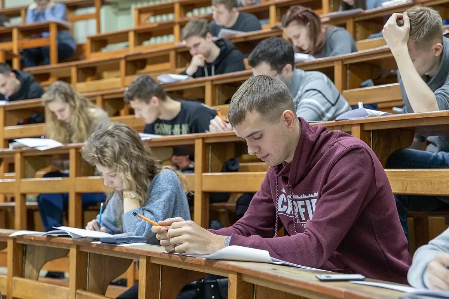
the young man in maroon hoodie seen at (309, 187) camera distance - 227 centimetres.
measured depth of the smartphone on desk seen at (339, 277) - 184 centimetres.
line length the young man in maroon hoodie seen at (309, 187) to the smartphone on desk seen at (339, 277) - 47 centimetres.
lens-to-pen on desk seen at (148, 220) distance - 232 centimetres.
